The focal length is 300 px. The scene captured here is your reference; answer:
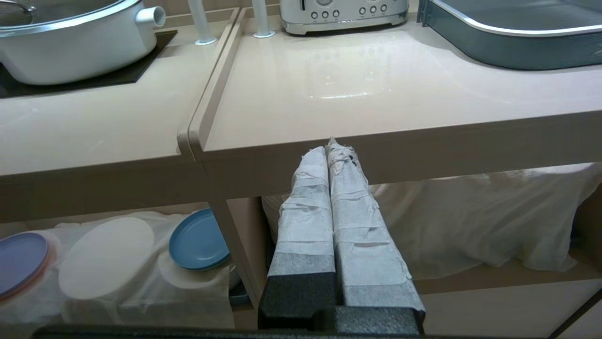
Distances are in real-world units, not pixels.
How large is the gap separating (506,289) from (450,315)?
0.514ft

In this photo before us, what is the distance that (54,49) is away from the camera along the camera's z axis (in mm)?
577

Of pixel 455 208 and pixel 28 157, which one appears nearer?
pixel 28 157

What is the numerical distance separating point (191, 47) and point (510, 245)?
36.77 inches

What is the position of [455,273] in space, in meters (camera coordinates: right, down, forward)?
(0.381, 0.256, 0.744)

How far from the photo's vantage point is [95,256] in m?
0.80

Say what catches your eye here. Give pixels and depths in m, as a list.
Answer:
- blue plate (198, 240): 0.803 m
- lilac plate (18, 262): 0.804 m

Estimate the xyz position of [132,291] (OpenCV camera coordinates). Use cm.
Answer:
(-42.1, 29.9, 74.0)

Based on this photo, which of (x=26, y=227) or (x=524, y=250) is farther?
(x=26, y=227)

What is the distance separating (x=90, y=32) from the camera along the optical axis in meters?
0.59

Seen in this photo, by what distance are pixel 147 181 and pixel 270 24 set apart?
0.59 m

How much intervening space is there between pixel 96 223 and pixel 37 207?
51.4 centimetres

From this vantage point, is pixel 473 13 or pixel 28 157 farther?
pixel 473 13

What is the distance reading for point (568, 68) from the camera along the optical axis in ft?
1.58

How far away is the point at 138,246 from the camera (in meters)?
0.81

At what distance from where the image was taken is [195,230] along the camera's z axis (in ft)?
2.70

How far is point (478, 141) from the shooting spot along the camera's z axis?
0.41m

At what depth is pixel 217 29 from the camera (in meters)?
0.83
